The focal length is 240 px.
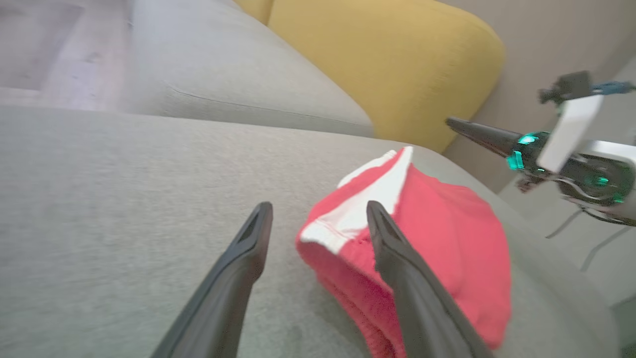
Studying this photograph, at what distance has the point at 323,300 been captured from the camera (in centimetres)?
15.1

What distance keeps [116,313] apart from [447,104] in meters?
0.789

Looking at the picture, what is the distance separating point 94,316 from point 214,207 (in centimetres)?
8.7

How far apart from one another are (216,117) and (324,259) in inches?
15.06

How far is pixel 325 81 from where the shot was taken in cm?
75.1

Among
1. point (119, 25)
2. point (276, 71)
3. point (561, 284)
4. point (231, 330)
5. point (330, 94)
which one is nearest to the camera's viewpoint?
point (231, 330)

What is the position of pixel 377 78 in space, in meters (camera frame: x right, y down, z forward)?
(0.183, -0.340, 0.738)

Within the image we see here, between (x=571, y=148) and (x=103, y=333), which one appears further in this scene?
(x=571, y=148)

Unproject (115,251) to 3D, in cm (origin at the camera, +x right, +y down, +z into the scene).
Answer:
(-10.7, 3.3, 12.5)

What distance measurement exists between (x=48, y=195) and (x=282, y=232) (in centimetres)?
14.1

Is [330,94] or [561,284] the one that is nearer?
[561,284]

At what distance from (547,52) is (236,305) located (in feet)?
3.282

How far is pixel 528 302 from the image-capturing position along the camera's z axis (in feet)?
0.818

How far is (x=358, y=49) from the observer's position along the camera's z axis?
0.796 m

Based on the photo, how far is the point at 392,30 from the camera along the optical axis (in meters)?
0.697

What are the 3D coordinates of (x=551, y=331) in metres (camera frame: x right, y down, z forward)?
(0.238, 0.145, 0.232)

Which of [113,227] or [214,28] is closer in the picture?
[113,227]

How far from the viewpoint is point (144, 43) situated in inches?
20.21

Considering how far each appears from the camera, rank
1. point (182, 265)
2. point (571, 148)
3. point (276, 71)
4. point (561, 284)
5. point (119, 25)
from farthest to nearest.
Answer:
point (119, 25) > point (276, 71) > point (561, 284) > point (571, 148) > point (182, 265)

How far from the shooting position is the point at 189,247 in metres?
0.143

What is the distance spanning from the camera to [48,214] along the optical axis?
0.409ft

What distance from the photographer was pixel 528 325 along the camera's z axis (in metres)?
0.221

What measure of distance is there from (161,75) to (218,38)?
0.264 meters
